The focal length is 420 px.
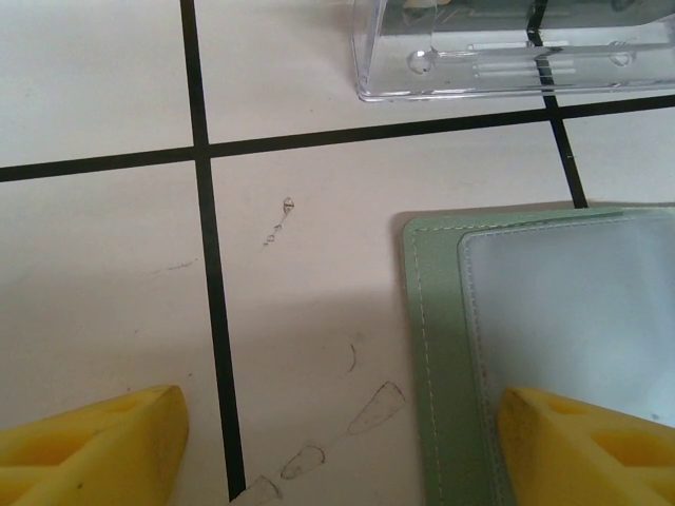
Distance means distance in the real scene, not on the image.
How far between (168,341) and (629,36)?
0.159 meters

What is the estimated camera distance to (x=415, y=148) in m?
0.114

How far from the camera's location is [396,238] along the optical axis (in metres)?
0.108

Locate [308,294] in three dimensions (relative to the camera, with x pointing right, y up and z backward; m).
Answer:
(-0.007, -0.010, -0.103)

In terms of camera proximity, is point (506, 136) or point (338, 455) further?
point (506, 136)

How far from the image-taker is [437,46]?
0.121 m

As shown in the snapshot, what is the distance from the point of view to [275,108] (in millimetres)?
113

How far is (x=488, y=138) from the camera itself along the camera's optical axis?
0.380 feet

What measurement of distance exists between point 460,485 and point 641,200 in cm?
9.1

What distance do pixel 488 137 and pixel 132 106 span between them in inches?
3.83

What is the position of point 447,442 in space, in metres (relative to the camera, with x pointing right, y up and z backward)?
(0.026, -0.044, -0.097)

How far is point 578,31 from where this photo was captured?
0.413 feet

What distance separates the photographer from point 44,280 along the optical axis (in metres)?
0.099

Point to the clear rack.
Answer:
(506, 53)

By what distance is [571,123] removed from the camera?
0.119 meters

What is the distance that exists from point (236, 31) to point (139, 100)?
0.034 metres
